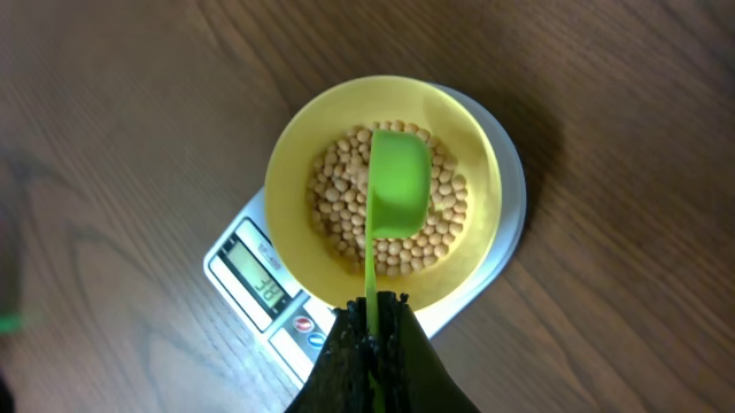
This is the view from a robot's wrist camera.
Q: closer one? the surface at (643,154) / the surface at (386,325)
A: The surface at (386,325).
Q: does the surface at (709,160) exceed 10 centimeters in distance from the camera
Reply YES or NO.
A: YES.
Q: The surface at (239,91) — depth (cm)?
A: ~30.0 centimeters.
